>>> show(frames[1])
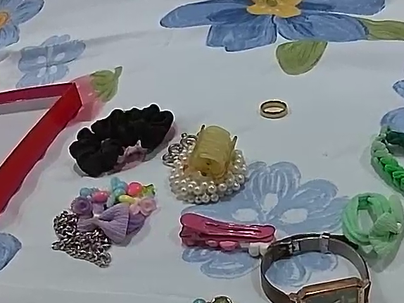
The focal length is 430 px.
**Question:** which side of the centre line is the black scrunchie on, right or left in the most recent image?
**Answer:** Left

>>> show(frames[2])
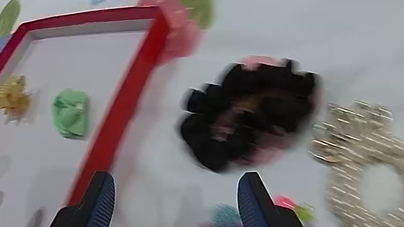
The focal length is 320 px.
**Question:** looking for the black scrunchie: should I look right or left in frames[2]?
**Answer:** Right

